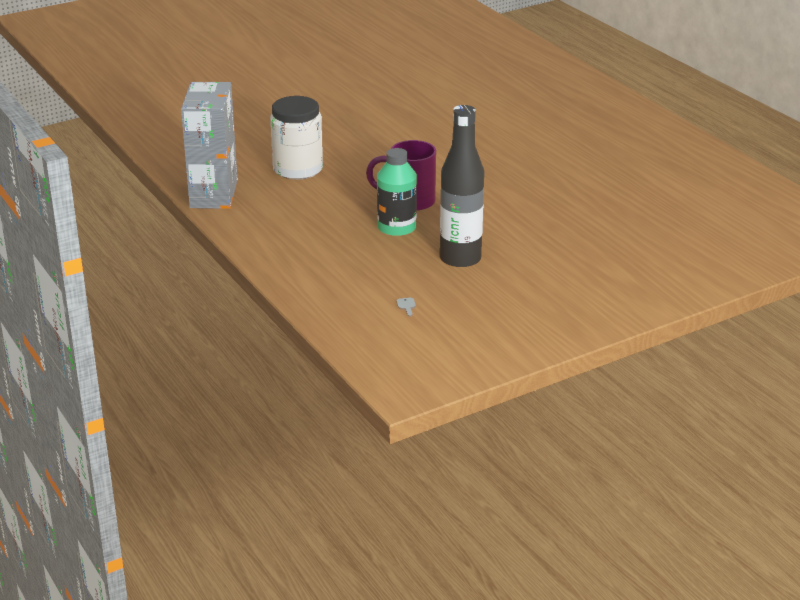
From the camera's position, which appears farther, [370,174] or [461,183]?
[370,174]

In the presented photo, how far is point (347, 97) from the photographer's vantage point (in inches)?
100.49

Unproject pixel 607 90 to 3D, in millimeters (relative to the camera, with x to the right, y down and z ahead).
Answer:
(366, -369, 2578)

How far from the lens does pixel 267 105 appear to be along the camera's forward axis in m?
2.525

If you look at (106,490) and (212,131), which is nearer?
(106,490)

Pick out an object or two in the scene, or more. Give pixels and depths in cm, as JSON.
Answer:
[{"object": "jar", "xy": [296, 137], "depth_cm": 225.0}]

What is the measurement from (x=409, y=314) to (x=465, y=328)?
0.080 meters

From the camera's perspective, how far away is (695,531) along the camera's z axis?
9.497 feet

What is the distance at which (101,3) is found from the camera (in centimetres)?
292.4

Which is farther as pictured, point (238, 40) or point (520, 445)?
point (520, 445)

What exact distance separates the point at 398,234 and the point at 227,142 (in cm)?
29.1

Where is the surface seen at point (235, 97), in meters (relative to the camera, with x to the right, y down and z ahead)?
(-0.287, -0.353, 2.552)

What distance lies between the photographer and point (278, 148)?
2.271 metres

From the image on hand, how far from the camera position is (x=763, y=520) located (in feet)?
9.588

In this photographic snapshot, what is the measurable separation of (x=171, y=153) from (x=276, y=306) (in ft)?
1.635

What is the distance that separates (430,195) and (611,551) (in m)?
0.977

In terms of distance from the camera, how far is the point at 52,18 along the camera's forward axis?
9.373 feet

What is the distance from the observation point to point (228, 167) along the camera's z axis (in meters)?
2.190
